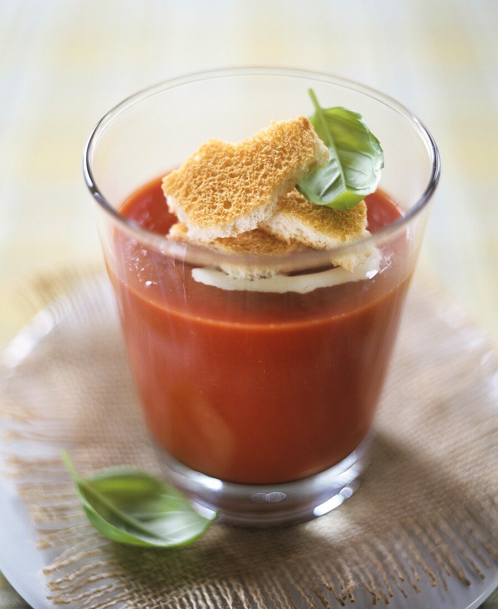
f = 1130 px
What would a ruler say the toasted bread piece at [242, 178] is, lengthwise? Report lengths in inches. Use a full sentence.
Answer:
The length of the toasted bread piece at [242, 178] is about 1.5 in.
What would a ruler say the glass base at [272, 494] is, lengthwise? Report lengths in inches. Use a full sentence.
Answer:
The length of the glass base at [272, 494] is about 1.9 in.
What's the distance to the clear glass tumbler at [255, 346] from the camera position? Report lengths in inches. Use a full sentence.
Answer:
Seen from the camera, the clear glass tumbler at [255, 346] lies at a depth of 10.4 in.
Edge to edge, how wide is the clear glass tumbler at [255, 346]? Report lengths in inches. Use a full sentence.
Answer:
Side to side, the width of the clear glass tumbler at [255, 346] is about 2.9 in.
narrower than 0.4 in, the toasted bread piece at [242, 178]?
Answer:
No
